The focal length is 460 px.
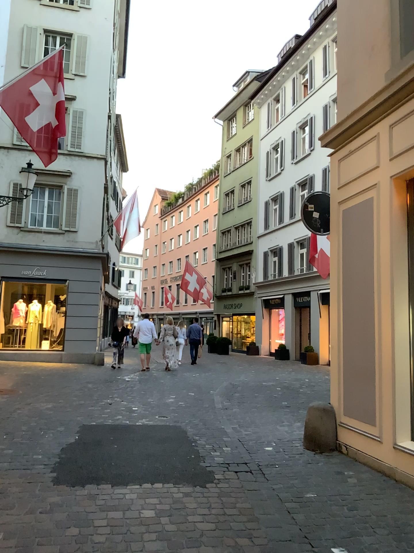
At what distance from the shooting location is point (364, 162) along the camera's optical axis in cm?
489

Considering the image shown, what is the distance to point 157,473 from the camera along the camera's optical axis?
403 centimetres

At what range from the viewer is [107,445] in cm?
475

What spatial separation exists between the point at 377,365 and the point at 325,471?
1.09 m

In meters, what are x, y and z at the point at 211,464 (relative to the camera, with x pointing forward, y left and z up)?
(4.28, -0.05, -1.81)

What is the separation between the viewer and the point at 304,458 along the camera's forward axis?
4.49 meters

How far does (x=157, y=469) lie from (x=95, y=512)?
966mm

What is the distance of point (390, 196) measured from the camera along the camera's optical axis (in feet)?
14.6

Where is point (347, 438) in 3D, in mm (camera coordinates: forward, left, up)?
(4730, -1454, -1729)

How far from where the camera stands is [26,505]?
10.7 ft

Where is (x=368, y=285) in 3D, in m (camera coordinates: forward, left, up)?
(4.58, -1.62, -0.15)

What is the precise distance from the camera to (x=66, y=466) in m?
4.11

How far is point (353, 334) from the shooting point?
487 centimetres

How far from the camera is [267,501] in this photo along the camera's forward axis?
3.54 m
